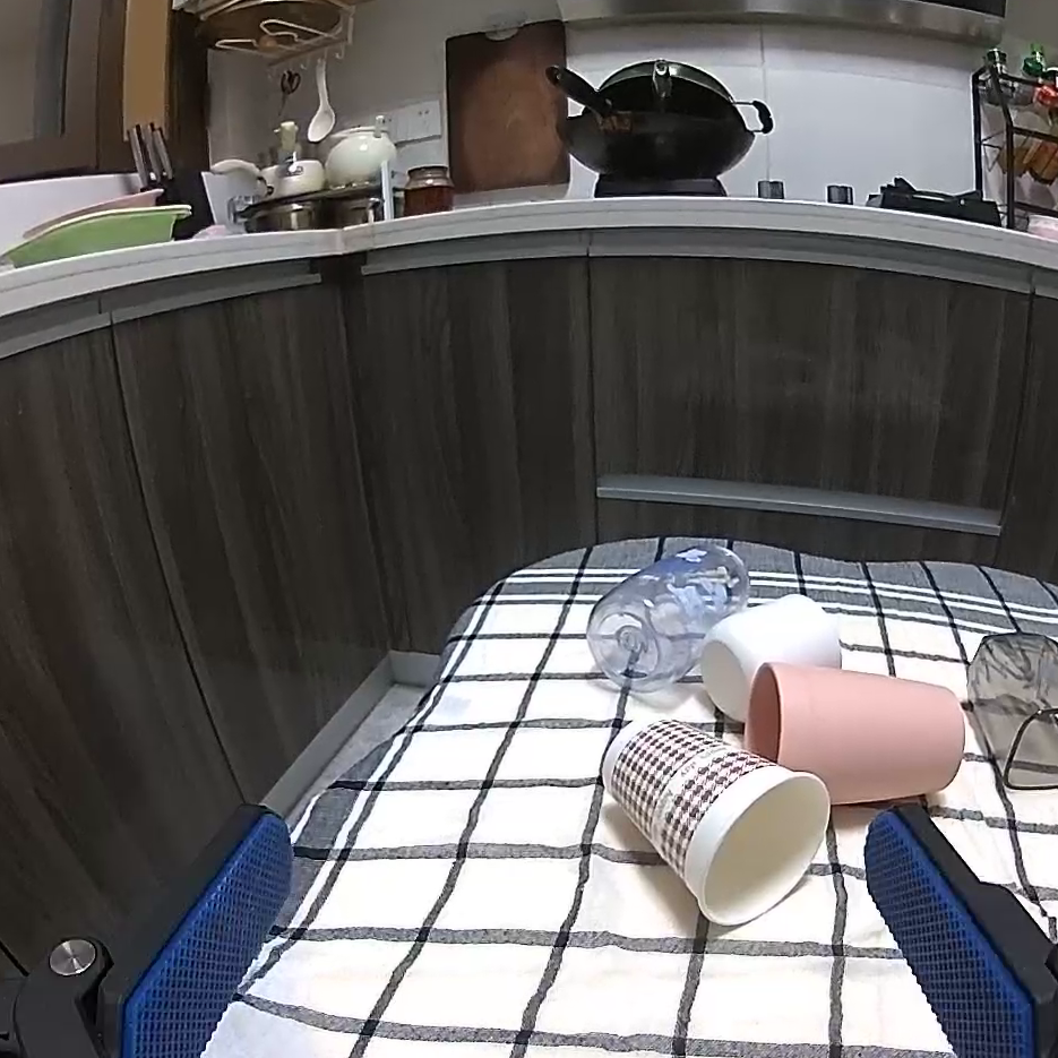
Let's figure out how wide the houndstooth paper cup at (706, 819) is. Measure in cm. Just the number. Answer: 5.9
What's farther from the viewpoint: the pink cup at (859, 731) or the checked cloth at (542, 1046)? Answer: pink cup
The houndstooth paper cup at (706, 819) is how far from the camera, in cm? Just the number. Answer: 25.6
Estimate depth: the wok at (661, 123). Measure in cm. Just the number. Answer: 84.1
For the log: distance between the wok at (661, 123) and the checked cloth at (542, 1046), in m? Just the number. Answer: 1.088
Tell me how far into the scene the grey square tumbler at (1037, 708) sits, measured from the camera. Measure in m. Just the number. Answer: 0.310
